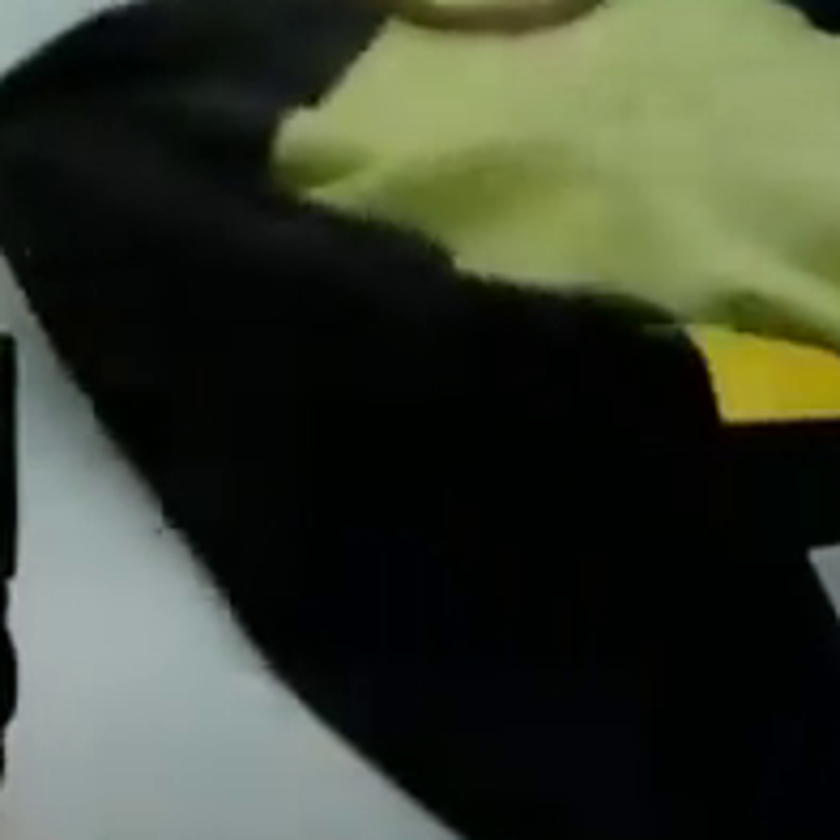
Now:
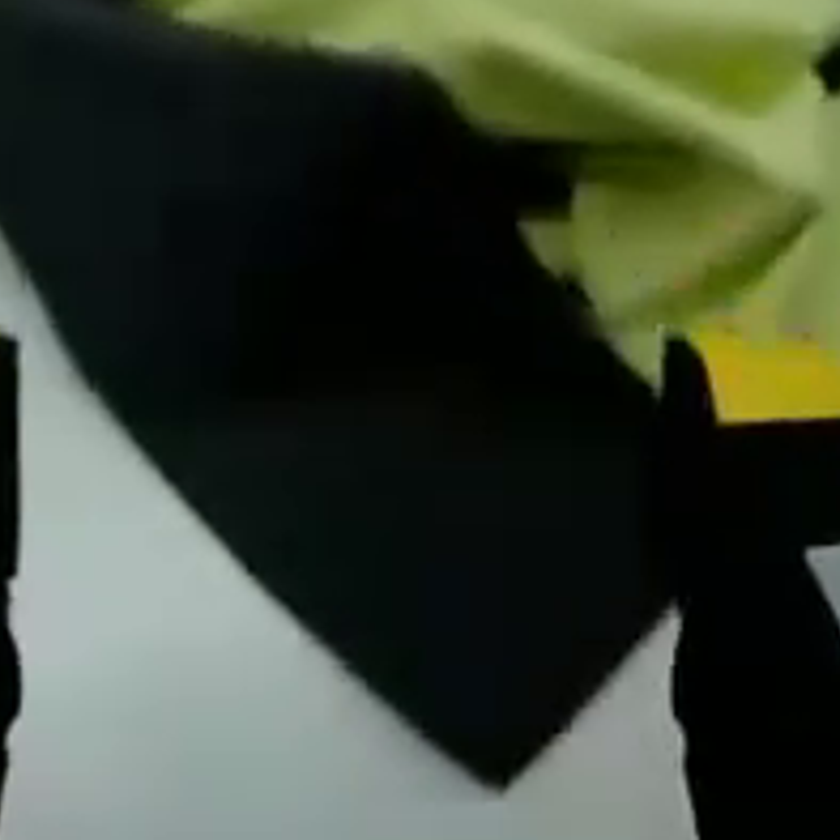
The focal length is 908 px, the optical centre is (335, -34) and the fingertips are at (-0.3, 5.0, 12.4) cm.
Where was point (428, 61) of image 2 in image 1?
[602, 262]
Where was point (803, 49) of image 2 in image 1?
out of view
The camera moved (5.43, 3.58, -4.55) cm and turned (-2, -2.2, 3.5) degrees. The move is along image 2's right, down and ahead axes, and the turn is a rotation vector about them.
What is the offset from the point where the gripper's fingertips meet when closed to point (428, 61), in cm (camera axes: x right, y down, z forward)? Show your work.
Same point in image 1: (602, 262)
Lens distortion: too large to triangulate
Depth by eye ≈ 21.6 cm
Right of the camera = (x - centre x) × depth / focal length = (428 - 335) × 21.6 / 908 = 2.2 cm
Down from the camera = (y - centre y) × depth / focal length = (61 - (-34)) × 21.6 / 908 = 2.3 cm
From the fingertips = (right, down, depth) - fingertips = (2.2, 2.3, 21.6) - (-0.3, 5.0, 12.4) = (2.5, -2.7, 9.2) cm
Is that point where the fingertips would close? no
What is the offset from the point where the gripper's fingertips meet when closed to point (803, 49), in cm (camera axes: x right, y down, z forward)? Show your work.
Same point in image 1: out of view, so can't triangulate
Depth by eye ≈ 25.2 cm
Right of the camera ≈ 14.4 cm
Down from the camera ≈ 2.5 cm
From the fingertips = (right, down, depth) - fingertips = (14.4, 2.5, 25.2) - (-0.3, 5.0, 12.4) = (14.7, -2.5, 12.8) cm
Is that point where the fingertips would close? no
